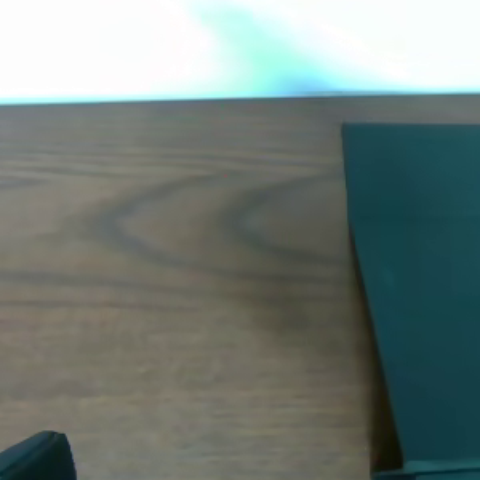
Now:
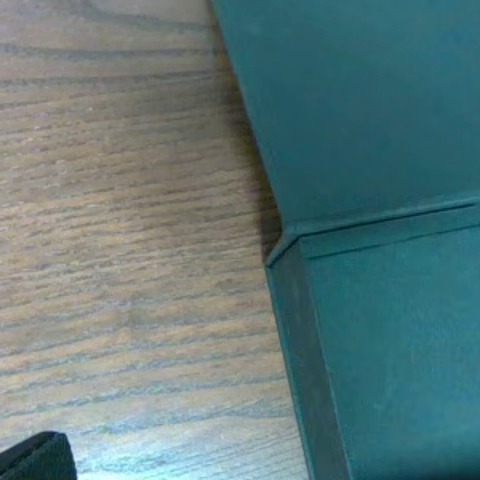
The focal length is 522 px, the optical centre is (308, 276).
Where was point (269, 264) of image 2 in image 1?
[376, 477]
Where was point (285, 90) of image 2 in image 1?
[411, 334]
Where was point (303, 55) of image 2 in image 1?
[427, 303]
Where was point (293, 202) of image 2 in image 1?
[413, 442]
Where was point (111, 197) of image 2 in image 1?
[250, 395]
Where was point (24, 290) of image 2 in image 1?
[166, 466]
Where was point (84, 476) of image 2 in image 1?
out of view
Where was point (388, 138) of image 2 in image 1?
out of view
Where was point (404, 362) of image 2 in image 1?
out of view
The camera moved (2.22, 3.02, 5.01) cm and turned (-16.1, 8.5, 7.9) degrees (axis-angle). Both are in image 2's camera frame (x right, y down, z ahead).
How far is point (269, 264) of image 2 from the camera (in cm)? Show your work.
In image 1: (376, 477)
Lens distortion: small
Corrected for the turn = (376, 477) rotated by (16.1, -8.5, -7.9) degrees = (311, 315)
Parallax in y = 315 - 264 = 51 px
Pixels from centre = 315 - 276 = 39 px
Depth = (focal length × move down - pixels from centre × move ahead) / parallax = (522 × 3.02 - 39 × 5.01) / 51 = (1576.44 - 195.39) / 51 = 1381.05 / 51 = 27.1 cm
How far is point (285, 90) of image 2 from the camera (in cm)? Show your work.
In image 1: (411, 334)
Lens distortion: small
Corrected for the turn = (411, 334) rotated by (16.1, -8.5, -7.9) degrees = (329, 177)
Parallax in y = 177 - 90 = 87 px
Pixels from centre = 177 - 276 = -99 px
Depth = (focal length × move down - pixels from centre × move ahead) / parallax = (522 × 3.02 - (-99) × 5.01) / 87 = (1576.44 - (-495.99)) / 87 = 2072.43 / 87 = 23.8 cm
